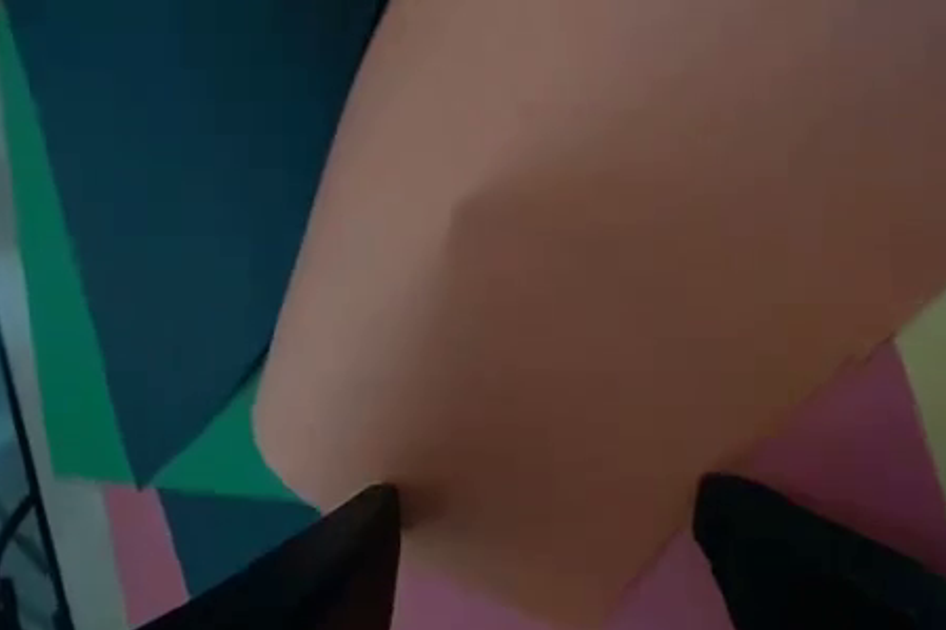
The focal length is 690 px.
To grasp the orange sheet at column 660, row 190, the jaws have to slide right.
